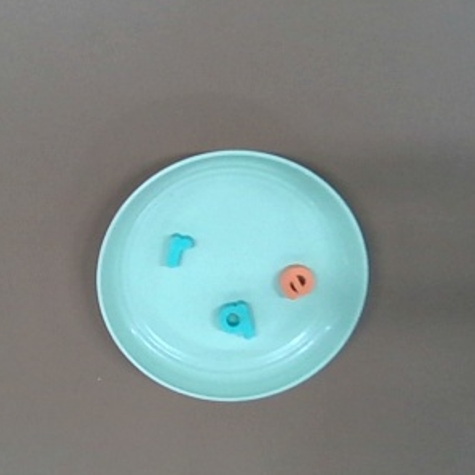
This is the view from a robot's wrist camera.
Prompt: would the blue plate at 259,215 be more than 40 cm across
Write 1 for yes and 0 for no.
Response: 0

